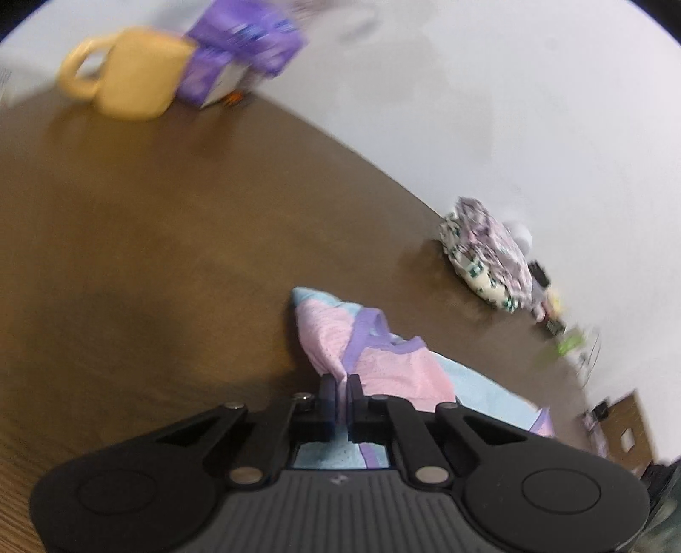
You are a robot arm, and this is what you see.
how much farther point (582, 161) is than point (217, 67):
25.3 centimeters
proximity winner point (609, 341) vs point (178, 154):
Point (178, 154)
distance from point (582, 161) to point (481, 192):
28.7 centimeters
range to point (481, 192):
60.6 centimeters
front-most of point (353, 249), point (307, 345):
Point (307, 345)
real distance point (217, 67) to point (353, 249):
26.8 centimeters
